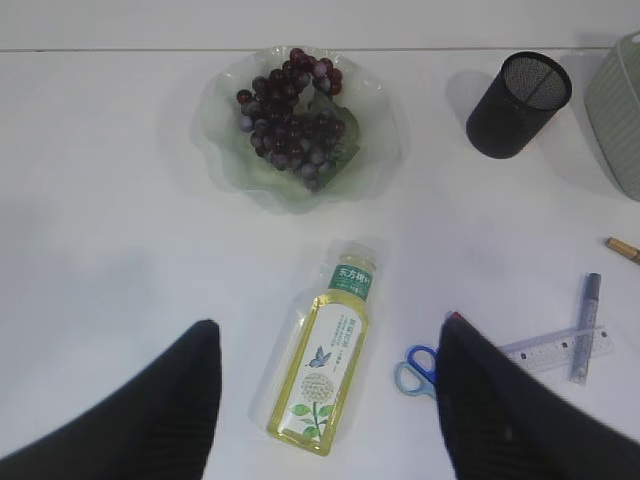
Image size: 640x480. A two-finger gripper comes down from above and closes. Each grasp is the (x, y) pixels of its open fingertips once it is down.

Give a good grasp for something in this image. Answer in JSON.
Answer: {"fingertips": [[492, 74], [557, 118]]}

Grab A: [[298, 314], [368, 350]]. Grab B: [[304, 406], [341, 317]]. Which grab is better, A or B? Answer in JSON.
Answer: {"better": "A", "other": "too_narrow"}

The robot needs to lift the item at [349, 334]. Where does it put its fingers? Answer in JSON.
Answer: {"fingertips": [[292, 330], [366, 359]]}

